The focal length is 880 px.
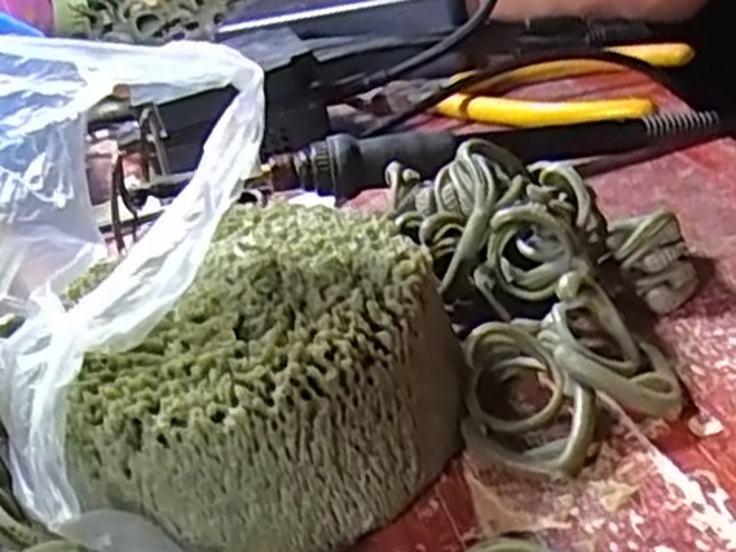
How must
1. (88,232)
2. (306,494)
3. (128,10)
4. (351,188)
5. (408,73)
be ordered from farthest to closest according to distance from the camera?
(128,10), (408,73), (351,188), (88,232), (306,494)

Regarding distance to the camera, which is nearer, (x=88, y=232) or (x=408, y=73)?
(x=88, y=232)

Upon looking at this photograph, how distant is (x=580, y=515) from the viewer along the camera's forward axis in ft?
0.612

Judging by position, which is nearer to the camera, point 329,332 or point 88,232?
point 329,332

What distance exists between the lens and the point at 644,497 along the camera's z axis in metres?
0.187

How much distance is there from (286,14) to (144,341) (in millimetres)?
273

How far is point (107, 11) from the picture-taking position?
2.221 ft

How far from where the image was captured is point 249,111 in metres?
0.208

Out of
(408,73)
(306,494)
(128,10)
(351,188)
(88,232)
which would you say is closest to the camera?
(306,494)

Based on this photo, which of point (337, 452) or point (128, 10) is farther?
point (128, 10)

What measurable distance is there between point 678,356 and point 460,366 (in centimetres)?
5.6

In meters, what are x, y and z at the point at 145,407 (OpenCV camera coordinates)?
(-0.046, 0.027, 0.179)

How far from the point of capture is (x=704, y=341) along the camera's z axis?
0.228 meters

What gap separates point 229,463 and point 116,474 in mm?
25

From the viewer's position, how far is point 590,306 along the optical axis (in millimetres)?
225

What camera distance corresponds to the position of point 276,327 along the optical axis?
0.190 m

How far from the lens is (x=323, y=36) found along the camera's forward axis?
41.0cm

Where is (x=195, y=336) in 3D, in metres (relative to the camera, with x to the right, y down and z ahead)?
(-0.039, 0.014, 0.196)

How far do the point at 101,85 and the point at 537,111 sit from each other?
205 mm

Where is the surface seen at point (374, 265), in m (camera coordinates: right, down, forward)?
(0.001, -0.002, 0.211)

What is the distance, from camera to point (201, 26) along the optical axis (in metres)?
0.622

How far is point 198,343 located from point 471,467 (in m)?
0.069

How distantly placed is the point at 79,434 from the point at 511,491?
9.4 cm
